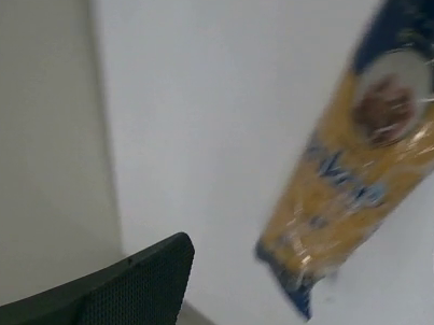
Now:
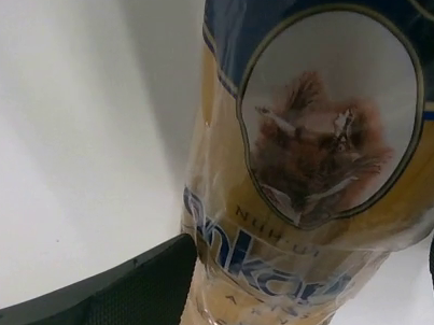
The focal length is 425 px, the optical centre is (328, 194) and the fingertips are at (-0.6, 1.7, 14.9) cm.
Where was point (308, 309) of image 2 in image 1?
[358, 208]
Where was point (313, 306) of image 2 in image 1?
[361, 207]
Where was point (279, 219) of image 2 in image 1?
[359, 143]
